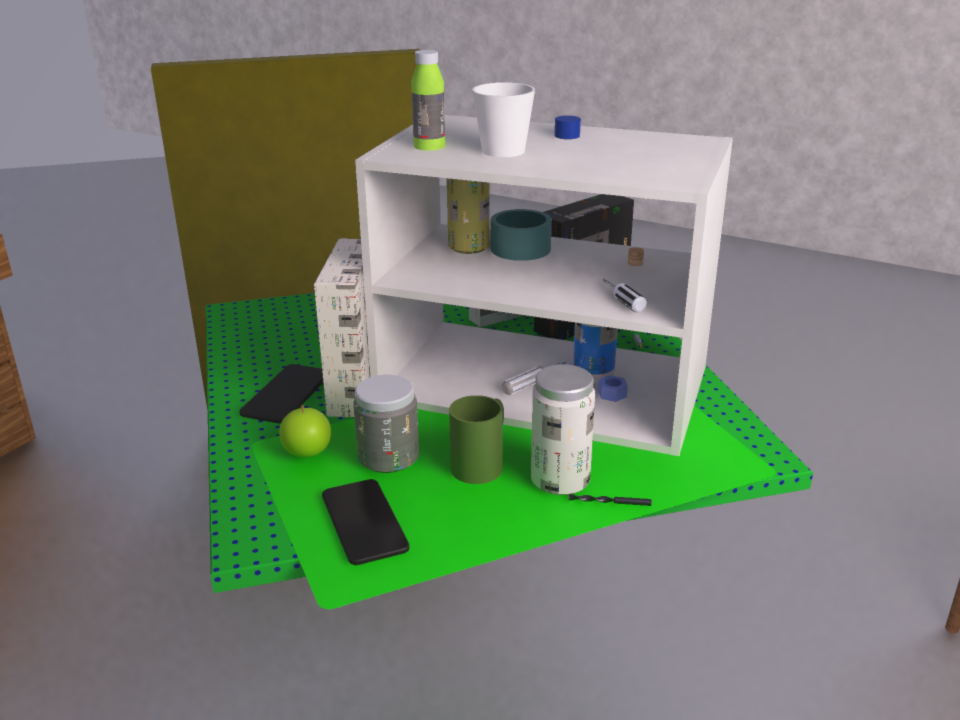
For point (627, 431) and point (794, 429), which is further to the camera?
point (794, 429)

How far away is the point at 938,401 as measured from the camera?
292.9 centimetres

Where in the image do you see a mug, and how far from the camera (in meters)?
(476, 439), 1.199 meters

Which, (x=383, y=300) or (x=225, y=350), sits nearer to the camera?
(x=383, y=300)

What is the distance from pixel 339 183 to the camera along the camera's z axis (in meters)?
2.512

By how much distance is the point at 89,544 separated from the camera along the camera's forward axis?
92.54 inches

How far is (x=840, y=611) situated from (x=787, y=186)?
2.313m

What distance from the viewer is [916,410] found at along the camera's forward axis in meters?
2.883

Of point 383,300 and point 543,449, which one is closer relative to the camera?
point 543,449

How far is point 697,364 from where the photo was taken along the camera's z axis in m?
1.348

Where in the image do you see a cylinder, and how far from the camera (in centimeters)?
[635,256], 137.6 centimeters

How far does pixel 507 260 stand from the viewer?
1.406 m

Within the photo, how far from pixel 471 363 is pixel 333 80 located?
1.191 meters

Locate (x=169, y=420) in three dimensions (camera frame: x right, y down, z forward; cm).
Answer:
(-93.5, 18.2, 286.2)

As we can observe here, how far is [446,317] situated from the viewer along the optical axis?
65.89 inches

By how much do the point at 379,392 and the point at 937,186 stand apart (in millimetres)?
3202

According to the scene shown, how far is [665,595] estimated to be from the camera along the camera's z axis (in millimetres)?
2176

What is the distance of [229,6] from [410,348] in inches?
165.29

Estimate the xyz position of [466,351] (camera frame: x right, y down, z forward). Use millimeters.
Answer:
(-22, -14, 1534)
